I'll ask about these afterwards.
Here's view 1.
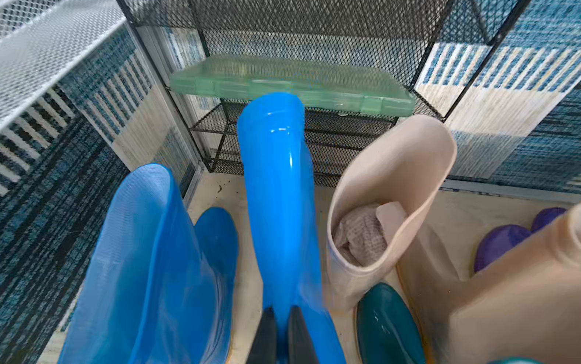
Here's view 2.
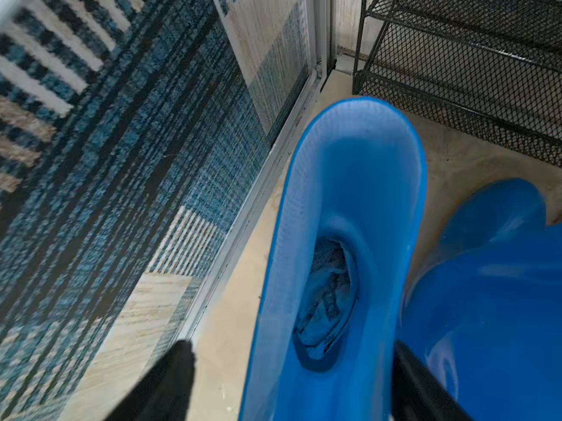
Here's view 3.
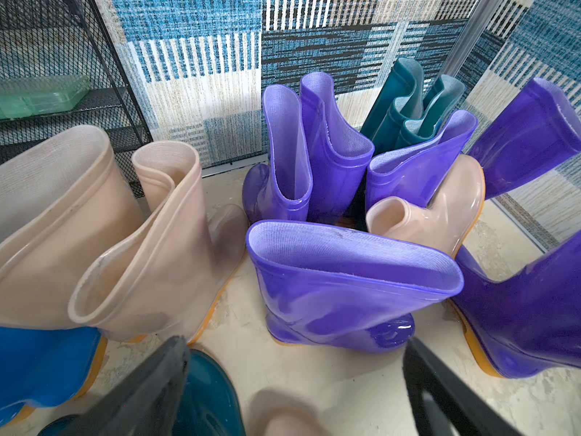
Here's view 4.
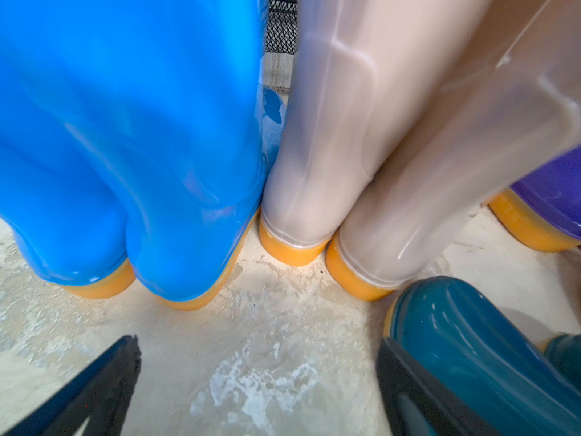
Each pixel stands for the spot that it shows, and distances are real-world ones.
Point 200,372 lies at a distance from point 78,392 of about 4 in.
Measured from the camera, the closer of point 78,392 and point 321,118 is point 78,392.
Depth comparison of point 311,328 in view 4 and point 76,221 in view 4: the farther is point 311,328 in view 4.
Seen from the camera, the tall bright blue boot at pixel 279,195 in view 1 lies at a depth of 4 in.
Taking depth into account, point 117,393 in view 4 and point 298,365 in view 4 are 4 in apart.
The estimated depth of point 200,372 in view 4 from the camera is 6 in.
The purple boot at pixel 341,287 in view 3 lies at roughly 7 in from the camera.
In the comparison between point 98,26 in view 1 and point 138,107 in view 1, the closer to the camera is point 98,26 in view 1.
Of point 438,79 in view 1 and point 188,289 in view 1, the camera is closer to point 188,289 in view 1.
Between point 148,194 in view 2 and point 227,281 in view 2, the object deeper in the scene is point 227,281 in view 2.
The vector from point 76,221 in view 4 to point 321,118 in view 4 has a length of 5 in.
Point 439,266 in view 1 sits 15 in from the camera.
